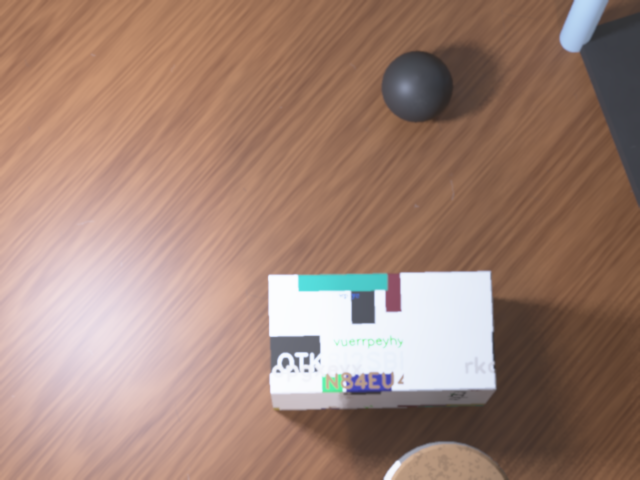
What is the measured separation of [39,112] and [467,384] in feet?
1.030

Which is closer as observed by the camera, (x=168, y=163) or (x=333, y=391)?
(x=333, y=391)

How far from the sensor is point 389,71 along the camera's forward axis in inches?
40.27

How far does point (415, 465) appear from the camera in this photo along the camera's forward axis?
864 mm

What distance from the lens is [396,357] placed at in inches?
37.22

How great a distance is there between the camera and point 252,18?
3.493 ft

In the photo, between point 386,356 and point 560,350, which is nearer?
point 386,356

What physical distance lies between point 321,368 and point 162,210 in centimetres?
16.0

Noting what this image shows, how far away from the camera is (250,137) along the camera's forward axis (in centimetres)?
104.8

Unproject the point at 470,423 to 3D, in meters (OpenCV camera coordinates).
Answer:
(0.088, 0.107, 1.011)

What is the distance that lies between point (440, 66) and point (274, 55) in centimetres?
10.7

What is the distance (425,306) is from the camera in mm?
952

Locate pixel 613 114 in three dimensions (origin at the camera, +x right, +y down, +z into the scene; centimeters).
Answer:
(17.6, -7.5, 104.0)

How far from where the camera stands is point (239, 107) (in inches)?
41.42

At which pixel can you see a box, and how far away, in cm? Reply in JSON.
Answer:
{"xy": [381, 340], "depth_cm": 94.7}

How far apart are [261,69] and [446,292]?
19.9 centimetres

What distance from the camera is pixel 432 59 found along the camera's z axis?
1.020 metres
